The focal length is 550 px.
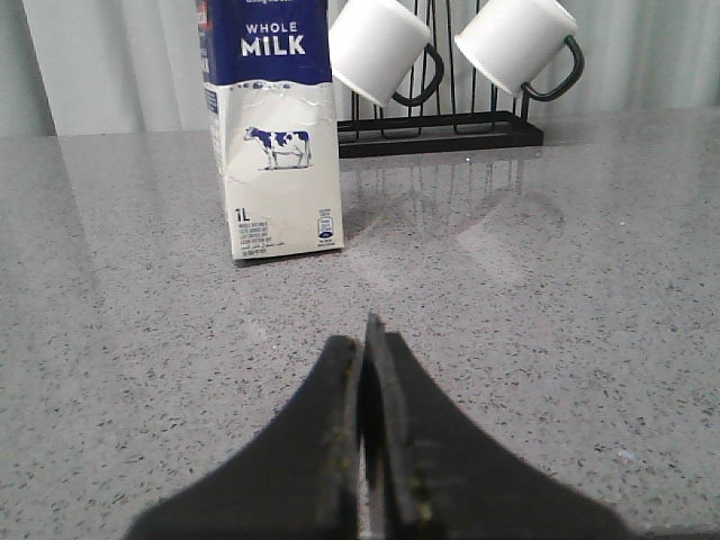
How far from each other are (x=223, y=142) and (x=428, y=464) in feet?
0.934

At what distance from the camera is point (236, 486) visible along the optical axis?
2.52 inches

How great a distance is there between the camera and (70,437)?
22.3cm

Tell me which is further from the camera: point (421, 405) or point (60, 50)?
point (60, 50)

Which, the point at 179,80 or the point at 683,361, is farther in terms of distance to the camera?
the point at 179,80

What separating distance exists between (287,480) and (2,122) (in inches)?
34.08

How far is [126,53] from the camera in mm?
732

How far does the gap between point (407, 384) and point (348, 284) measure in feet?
0.775

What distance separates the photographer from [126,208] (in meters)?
0.477

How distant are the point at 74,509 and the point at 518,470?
181mm

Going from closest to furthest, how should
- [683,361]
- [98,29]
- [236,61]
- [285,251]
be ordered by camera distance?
[683,361] → [236,61] → [285,251] → [98,29]

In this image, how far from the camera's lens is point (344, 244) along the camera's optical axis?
1.257 feet

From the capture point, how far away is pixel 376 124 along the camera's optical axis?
0.692m

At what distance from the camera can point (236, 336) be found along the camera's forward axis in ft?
0.931

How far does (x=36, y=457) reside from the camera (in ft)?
0.700

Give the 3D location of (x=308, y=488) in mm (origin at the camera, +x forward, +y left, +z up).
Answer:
(64, 6, -28)

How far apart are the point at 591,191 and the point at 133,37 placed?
1.972 feet

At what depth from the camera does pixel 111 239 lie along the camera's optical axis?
0.413 meters

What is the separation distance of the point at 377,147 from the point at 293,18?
0.960 feet

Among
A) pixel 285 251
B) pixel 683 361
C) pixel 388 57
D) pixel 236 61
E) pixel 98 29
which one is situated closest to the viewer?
pixel 683 361

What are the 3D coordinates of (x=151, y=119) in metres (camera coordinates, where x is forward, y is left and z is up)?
(0.768, 0.290, 0.173)

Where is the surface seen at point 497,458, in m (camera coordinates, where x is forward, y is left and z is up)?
(0.071, -0.017, -0.027)
